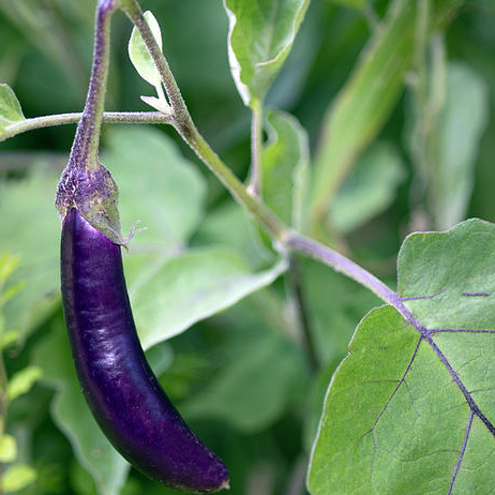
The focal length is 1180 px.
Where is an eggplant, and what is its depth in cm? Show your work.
Pixel: (125, 368)
Endpoints: (65, 213), (183, 490)
Span in the image = sqrt((183 - 65)^2 + (490 - 213)^2) = 301 px
Real span: about 11.2 cm
Depth = focal length * real span / span in the image = 1180 * 11.2 / 301 = 43.9 cm
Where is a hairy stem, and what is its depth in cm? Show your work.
Pixel: (79, 116)
Endpoints: (6, 129), (169, 116)
Span in the image = sqrt((169 - 6)^2 + (129 - 116)^2) = 164 px
Real span: about 6.5 cm
Depth = focal length * real span / span in the image = 1180 * 6.5 / 164 = 46.8 cm
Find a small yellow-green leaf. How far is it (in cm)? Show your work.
Pixel: (143, 51)
Endpoints: (145, 13), (146, 81)
Span in the image = sqrt((146 - 145)^2 + (81 - 13)^2) = 68 px
Real span: about 2.8 cm
Depth = focal length * real span / span in the image = 1180 * 2.8 / 68 = 48.6 cm
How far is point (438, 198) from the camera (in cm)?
71.9
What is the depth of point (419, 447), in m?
0.469
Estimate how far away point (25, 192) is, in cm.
71.9
